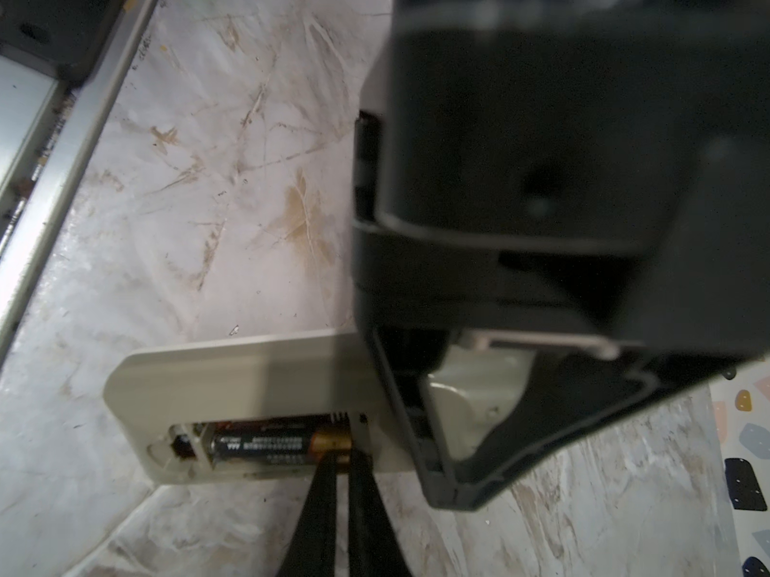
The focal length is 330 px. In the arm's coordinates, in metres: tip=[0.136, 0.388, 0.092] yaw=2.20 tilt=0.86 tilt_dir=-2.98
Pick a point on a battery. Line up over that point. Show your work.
Battery: pixel (269, 445)
Spot straight below the gripper: (266, 434)
Gap right in the image ≈ -0.017 m
Gap up in the image ≈ 0.007 m (as if seen from straight overhead; perspective puts the point's pixel below the landing spot)
Image right, in the arm's axes = (cos(yaw), sin(yaw)) = (cos(2.20), sin(2.20)) = (-0.589, 0.808)
Image up, in the arm's axes = (-sin(yaw), cos(yaw)) = (-0.808, -0.589)
Move = gap right * image right + gap up * image up = -0.017 * (-0.589, 0.808) + 0.007 * (-0.808, -0.589) = (0.004, -0.018) m
Goal = tip + move = (0.136, 0.388) + (0.004, -0.018) = (0.140, 0.370) m
Distance to move = sqrt(0.004^2 + (-0.018)^2) = 0.018 m
Lined up before the move (within 0.02 m)? 0.018 < 0.02, so yes
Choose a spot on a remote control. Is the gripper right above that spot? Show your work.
Remote control: pixel (238, 369)
Spot straight below the gripper: (266, 434)
Gap right in the image ≈ -0.030 m
Gap up in the image ≈ 0.027 m
Image right, in the arm's axes = (cos(yaw), sin(yaw)) = (cos(2.20), sin(2.20)) = (-0.589, 0.808)
Image up, in the arm's axes = (-sin(yaw), cos(yaw)) = (-0.808, -0.589)
Move = gap right * image right + gap up * image up = -0.030 * (-0.589, 0.808) + 0.027 * (-0.808, -0.589) = (-0.004, -0.040) m
Goal = tip + move = (0.136, 0.388) + (-0.004, -0.040) = (0.132, 0.348) m
Distance to move = sqrt((-0.004)^2 + (-0.040)^2) = 0.040 m
Lined up (within 0.02 m)? 0.040 >= 0.02, so no
